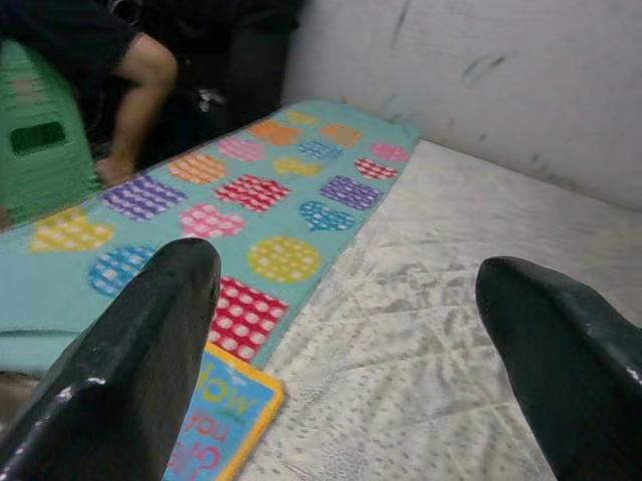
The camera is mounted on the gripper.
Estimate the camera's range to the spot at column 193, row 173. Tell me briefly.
Roughly 922 millimetres from the viewpoint.
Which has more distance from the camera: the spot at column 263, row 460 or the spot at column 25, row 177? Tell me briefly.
Probably the spot at column 25, row 177.
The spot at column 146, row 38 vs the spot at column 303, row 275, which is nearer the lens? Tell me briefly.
the spot at column 303, row 275
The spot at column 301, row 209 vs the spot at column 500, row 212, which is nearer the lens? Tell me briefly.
The spot at column 301, row 209 is closer to the camera.
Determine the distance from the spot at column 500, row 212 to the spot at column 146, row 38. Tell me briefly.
1076 millimetres or so.
